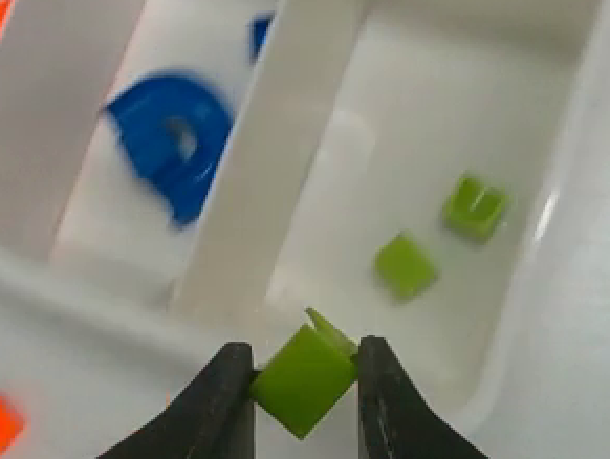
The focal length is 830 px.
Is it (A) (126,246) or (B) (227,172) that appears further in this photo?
(A) (126,246)

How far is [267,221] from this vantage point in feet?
0.864

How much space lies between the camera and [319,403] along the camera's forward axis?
5.40 inches

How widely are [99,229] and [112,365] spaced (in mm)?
50

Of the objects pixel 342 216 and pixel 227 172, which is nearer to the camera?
pixel 227 172

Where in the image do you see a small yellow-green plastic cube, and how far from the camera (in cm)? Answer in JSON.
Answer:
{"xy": [305, 382], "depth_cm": 13.7}

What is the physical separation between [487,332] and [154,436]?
17.6 centimetres

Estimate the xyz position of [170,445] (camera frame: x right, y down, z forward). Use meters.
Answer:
(-0.015, 0.025, 0.096)

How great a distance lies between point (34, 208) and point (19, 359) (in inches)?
2.34

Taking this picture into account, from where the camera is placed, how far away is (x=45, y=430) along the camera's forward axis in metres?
0.303

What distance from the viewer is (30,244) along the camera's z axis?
298mm

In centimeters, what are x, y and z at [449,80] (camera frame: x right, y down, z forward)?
(4.8, -4.9, 27.6)

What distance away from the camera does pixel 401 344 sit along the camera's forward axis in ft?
0.868

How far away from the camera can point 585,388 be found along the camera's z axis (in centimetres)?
25.0

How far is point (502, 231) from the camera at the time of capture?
0.856 ft

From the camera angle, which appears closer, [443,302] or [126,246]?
[443,302]

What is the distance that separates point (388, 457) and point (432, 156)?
0.629 feet

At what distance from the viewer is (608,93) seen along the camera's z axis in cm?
26.5
